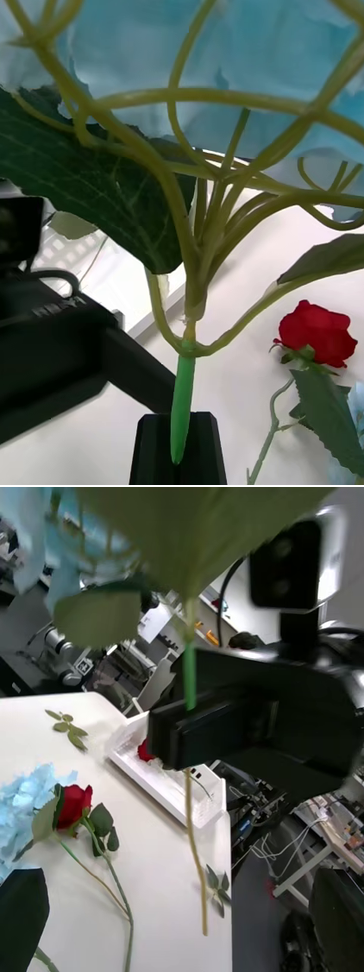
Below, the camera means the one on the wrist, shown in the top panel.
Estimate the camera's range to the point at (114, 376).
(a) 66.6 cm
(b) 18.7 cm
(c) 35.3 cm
b
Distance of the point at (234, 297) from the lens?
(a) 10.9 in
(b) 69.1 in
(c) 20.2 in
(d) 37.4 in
c
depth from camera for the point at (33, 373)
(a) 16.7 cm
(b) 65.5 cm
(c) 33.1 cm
a
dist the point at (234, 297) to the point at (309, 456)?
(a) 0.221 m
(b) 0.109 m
a
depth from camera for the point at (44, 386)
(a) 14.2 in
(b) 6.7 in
b
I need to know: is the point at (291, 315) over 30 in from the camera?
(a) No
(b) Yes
a
